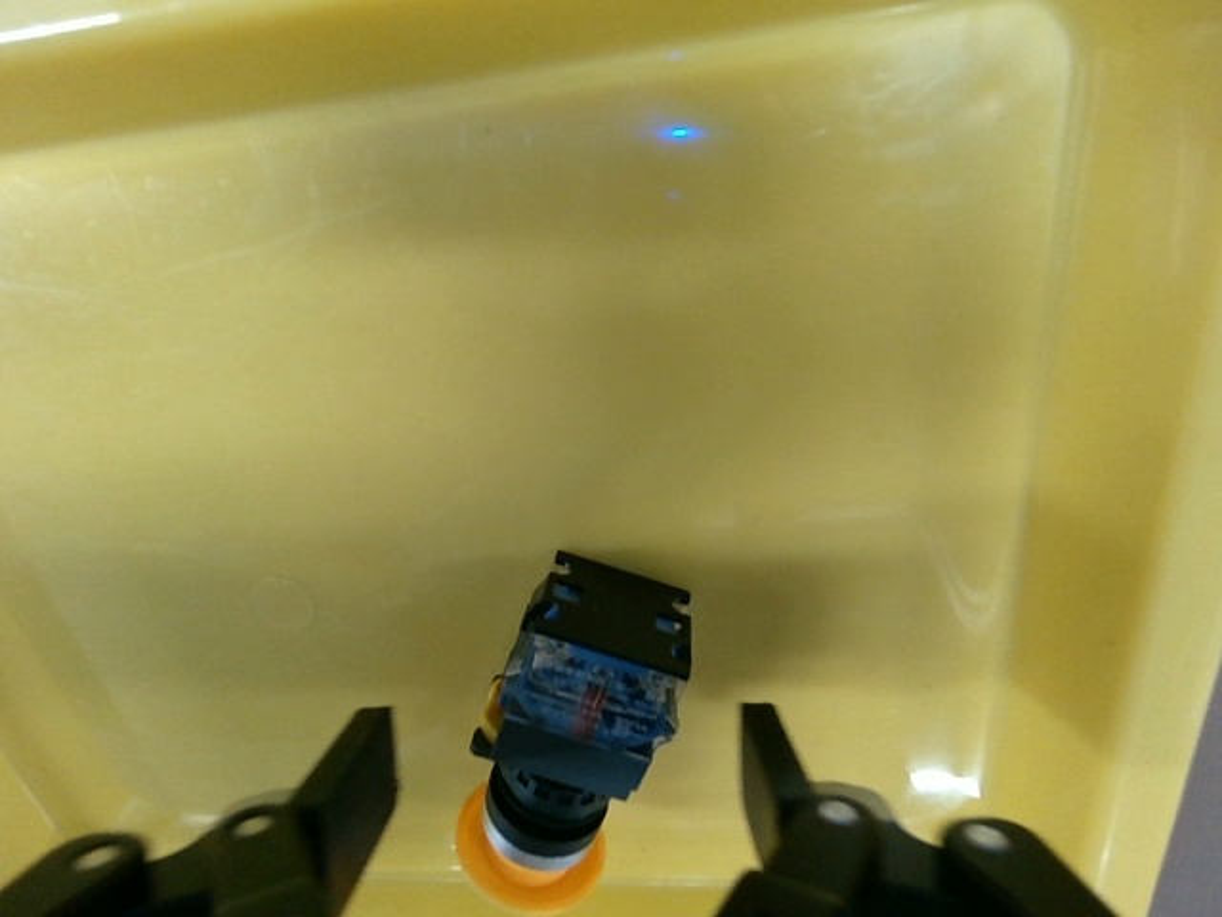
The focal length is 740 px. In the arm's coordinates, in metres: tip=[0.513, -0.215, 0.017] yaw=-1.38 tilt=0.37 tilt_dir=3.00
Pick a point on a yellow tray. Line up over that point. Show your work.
Yellow tray: at (795, 310)
Where the gripper would land: (566, 730)
Gap right in the image ~ 0.043 m
Gap up in the image ~ 0.090 m
Image right, in the arm's axes = (cos(yaw), sin(yaw)) = (cos(-1.38), sin(-1.38)) = (0.190, -0.982)
Image up, in the arm's axes = (-sin(yaw), cos(yaw)) = (0.982, 0.190)
Move = gap right * image right + gap up * image up = 0.043 * (0.190, -0.982) + 0.090 * (0.982, 0.190) = (0.097, -0.025) m
Target = tip + move = (0.513, -0.215) + (0.097, -0.025) = (0.610, -0.240) m
Distance to move = sqrt(0.097**2 + (-0.025)**2) = 0.100 m
Lined up before the move (within 0.02 m)? 0.100 >= 0.02, so no
